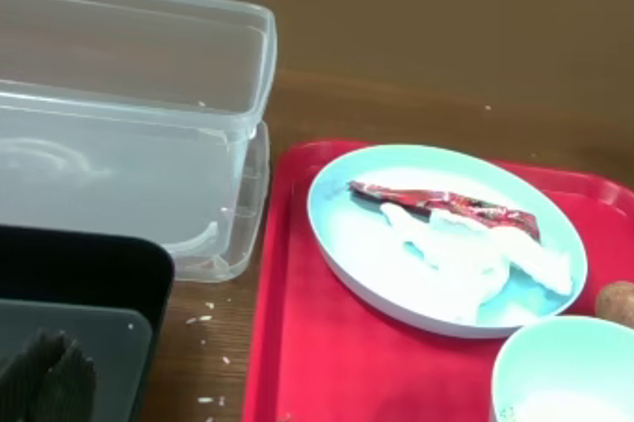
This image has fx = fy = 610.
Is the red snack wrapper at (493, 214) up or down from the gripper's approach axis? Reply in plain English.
For pointing at the red snack wrapper at (493, 214), the required vertical shift in the gripper's frame is down.

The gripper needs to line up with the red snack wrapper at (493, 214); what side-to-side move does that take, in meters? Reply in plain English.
Taken left-right from the claw, the red snack wrapper at (493, 214) is located 0.080m right.

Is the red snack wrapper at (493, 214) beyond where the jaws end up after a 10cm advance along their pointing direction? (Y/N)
Y

